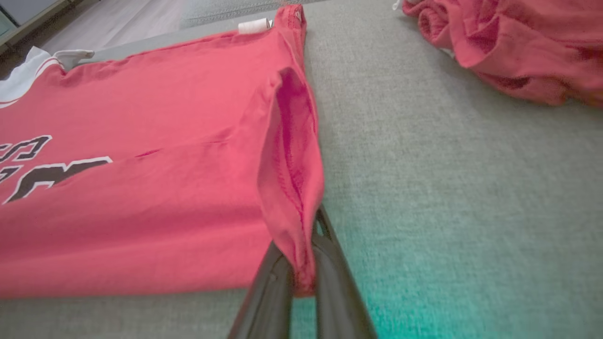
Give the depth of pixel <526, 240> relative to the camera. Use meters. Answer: Around 0.094 meters.
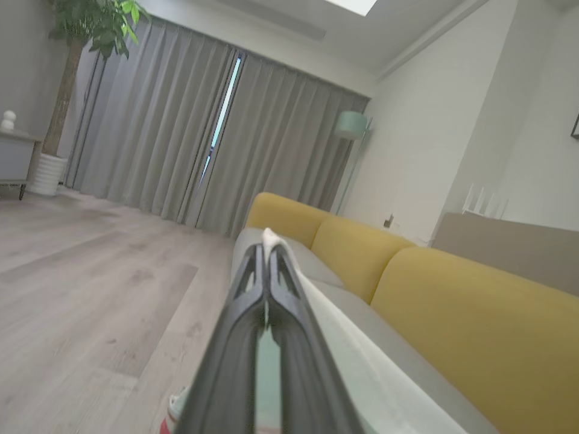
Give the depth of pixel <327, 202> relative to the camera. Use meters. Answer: Around 3.543 meters.
